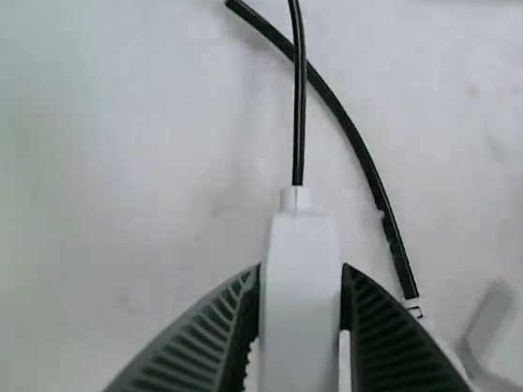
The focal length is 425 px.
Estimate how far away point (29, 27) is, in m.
0.135
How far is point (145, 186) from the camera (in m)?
0.143
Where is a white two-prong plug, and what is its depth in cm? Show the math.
Location: (301, 308)
Edge pixels: (260, 294), (340, 297)
Size in the image = √((340 - 260)² + (297 - 294)²) = 80 px
Physical size ≈ 2.1 cm
Distance = focal length × physical size / size in the image = 425 × 2.1 / 80 = 11.2 cm
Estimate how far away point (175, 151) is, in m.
0.139
